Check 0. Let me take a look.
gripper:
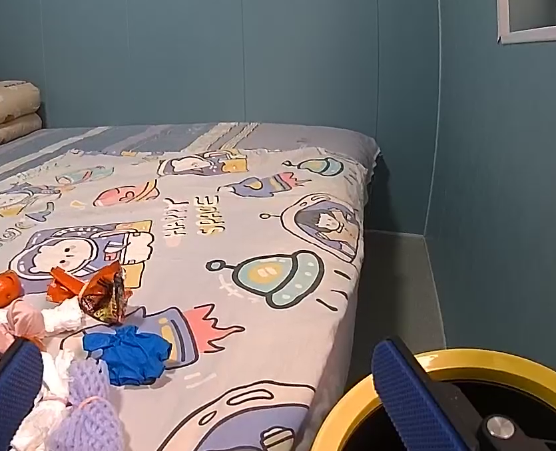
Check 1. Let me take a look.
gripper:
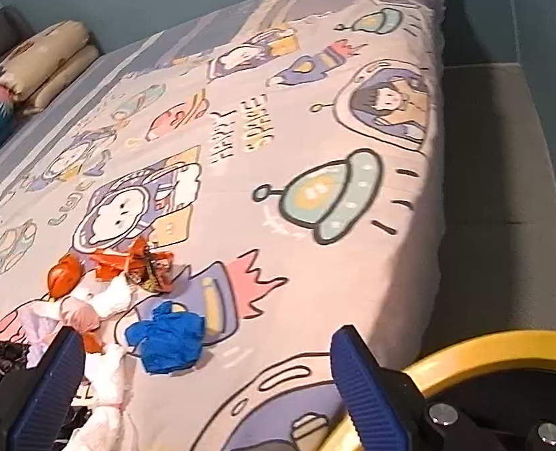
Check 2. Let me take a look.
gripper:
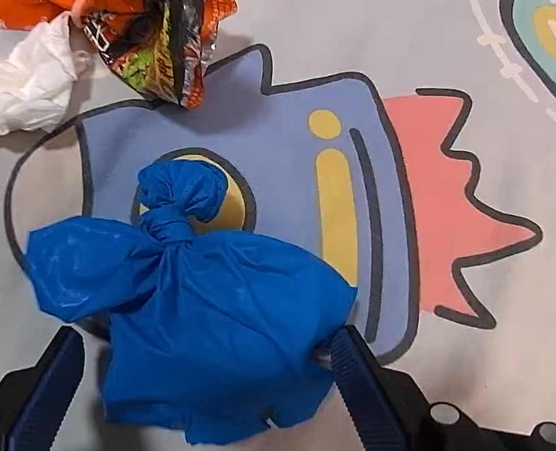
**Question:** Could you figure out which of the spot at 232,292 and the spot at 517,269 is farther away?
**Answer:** spot at 517,269

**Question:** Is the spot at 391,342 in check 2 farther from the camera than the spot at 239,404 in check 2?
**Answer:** Yes.

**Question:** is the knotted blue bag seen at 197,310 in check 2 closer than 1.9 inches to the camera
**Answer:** No.

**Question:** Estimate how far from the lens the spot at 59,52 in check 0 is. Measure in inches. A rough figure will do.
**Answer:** 74

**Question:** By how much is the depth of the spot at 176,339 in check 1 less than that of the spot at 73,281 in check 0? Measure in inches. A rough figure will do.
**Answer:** 4

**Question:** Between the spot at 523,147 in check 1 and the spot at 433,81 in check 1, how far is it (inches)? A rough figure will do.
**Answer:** 24

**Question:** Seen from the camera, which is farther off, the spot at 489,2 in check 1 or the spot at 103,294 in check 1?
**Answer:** spot at 489,2 in check 1

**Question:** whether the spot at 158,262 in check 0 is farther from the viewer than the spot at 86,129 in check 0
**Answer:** No.

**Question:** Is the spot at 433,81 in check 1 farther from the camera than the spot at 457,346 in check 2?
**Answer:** Yes.

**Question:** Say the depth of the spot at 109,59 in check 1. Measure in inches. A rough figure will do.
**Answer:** 72

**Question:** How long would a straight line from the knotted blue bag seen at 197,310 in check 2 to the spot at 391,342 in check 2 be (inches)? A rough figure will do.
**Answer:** 3

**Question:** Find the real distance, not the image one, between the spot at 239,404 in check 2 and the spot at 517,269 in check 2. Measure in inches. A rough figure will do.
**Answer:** 5

